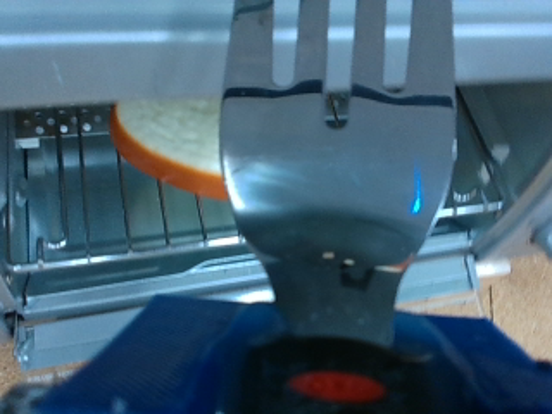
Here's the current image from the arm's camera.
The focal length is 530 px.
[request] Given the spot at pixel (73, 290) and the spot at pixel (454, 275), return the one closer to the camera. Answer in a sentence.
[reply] Of the spot at pixel (73, 290) and the spot at pixel (454, 275), the shallower in depth is the spot at pixel (73, 290).
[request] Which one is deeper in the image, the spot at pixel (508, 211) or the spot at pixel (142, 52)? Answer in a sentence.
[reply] In this photo, of the spot at pixel (142, 52) and the spot at pixel (508, 211), the more distant one is the spot at pixel (508, 211).
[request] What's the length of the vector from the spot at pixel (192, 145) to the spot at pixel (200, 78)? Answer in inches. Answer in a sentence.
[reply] The 3D distance between the spot at pixel (192, 145) and the spot at pixel (200, 78) comes to 3.3 inches.
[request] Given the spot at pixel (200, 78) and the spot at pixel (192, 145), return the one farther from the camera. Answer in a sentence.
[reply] Given the spot at pixel (200, 78) and the spot at pixel (192, 145), the farther one from the lens is the spot at pixel (192, 145).
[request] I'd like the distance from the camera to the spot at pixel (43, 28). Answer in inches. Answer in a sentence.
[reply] The camera is separated from the spot at pixel (43, 28) by 6.3 inches.
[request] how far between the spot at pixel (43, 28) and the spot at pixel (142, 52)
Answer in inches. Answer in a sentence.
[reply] The spot at pixel (142, 52) lies at a distance from the spot at pixel (43, 28) of about 1.1 inches.
